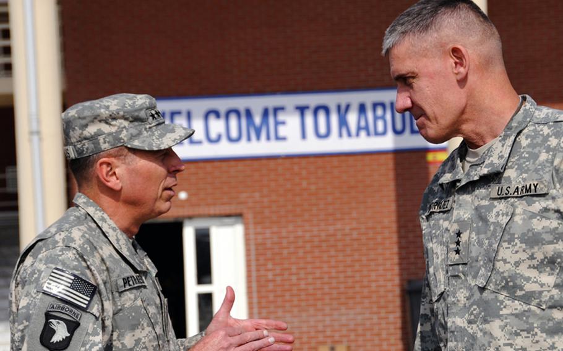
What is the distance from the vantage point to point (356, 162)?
901 centimetres

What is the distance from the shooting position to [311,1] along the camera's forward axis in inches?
355

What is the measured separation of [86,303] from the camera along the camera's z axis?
7.93 feet

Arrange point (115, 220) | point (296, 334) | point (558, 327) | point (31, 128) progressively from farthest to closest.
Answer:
point (296, 334) → point (31, 128) → point (115, 220) → point (558, 327)

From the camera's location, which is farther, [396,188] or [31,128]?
[396,188]

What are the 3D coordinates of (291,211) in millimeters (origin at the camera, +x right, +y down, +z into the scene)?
(114, 406, 8898)

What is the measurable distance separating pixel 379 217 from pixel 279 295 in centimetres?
142

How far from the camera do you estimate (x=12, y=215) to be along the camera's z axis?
13.6 meters

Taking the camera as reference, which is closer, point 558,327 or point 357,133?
point 558,327

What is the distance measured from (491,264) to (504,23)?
7.22m

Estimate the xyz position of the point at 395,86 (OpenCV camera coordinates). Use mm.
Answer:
(1279, -1000, 8945)

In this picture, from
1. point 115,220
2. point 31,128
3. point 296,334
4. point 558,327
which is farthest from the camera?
point 296,334

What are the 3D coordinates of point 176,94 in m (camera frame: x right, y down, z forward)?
(-1.19, -0.92, 8.94)

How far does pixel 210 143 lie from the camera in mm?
8961

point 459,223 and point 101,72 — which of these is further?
point 101,72

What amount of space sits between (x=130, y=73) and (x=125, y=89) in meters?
0.20

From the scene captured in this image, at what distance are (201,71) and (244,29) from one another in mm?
681

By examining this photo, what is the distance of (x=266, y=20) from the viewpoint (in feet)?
29.5

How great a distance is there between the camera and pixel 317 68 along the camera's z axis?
8.97m

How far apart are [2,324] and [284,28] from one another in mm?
5429

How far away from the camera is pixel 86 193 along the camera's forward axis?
283cm

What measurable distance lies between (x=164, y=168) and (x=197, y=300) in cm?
635

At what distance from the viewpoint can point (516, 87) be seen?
29.8 feet
